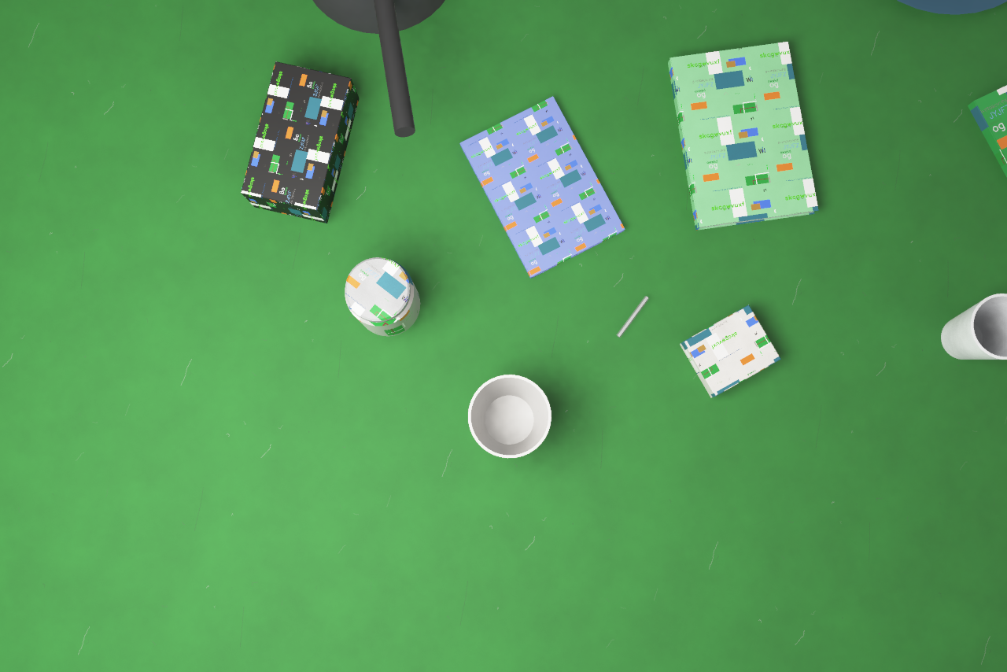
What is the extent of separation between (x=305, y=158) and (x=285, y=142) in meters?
0.029

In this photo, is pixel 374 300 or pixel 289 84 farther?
pixel 289 84

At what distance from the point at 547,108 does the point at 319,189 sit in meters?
0.286

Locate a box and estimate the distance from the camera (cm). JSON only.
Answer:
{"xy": [730, 351], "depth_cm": 121.3}

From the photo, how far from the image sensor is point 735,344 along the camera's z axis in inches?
47.81

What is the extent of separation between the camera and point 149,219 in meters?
1.261

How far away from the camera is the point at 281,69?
1.211m

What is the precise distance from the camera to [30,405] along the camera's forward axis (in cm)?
123.4

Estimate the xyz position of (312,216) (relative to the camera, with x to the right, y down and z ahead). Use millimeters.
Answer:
(-218, -137, 1233)

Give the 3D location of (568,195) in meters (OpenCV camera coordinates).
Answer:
(0.075, -0.163, 1.254)

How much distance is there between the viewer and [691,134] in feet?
4.117

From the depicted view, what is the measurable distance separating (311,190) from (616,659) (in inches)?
24.45

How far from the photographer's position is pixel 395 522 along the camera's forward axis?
1.218 meters

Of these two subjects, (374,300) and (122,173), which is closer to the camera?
(374,300)

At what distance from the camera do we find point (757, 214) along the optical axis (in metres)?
1.243

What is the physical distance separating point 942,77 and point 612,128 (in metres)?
0.397

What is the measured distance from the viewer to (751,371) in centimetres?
121.1
